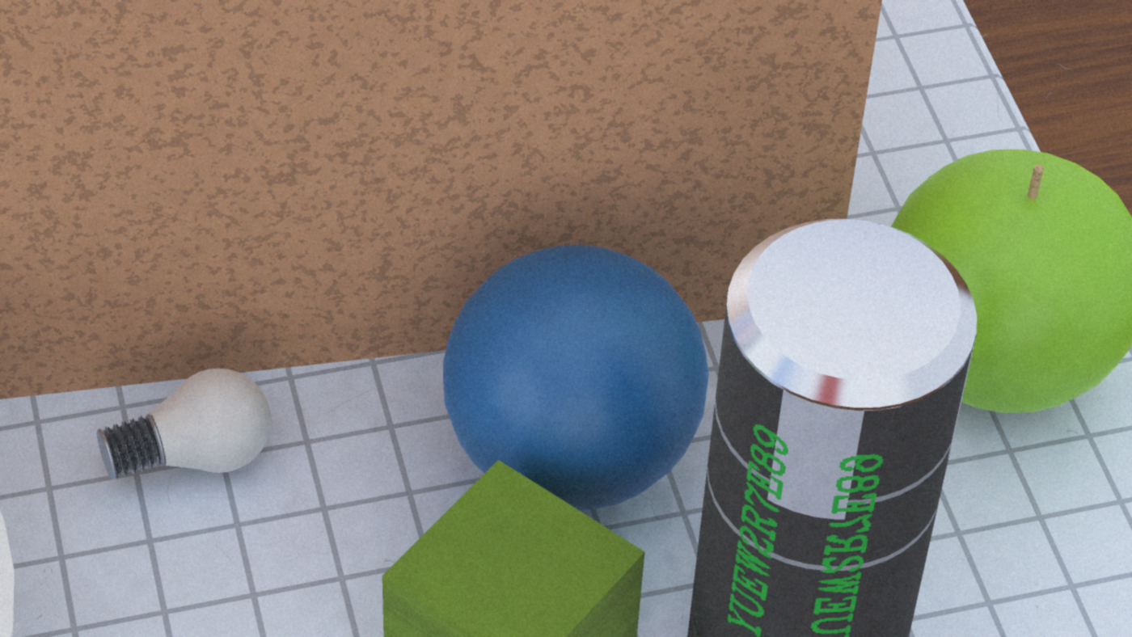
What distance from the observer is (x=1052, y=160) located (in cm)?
72.5

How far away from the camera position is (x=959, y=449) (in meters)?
0.739

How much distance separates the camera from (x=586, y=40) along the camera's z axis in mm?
677

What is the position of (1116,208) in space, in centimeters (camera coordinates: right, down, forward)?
(14.1, -2.8, 71.9)

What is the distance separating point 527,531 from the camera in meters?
0.663

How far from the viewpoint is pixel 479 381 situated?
0.684 meters

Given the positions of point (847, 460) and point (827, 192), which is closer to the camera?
point (847, 460)

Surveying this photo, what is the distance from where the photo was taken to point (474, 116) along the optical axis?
2.264 feet

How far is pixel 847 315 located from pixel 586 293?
10.6cm

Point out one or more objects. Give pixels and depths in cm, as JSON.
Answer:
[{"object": "bulb", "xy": [193, 428], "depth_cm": 70.8}]

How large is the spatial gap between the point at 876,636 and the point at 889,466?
0.067 metres

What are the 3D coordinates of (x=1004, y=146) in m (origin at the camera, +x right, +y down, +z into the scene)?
(0.127, -0.050, 0.813)

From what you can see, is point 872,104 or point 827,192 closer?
point 827,192

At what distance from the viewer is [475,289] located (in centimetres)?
73.9

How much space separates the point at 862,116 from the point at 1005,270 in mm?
54

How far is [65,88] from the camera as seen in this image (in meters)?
0.660

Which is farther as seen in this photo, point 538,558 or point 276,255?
point 276,255

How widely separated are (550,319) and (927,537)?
0.107 metres
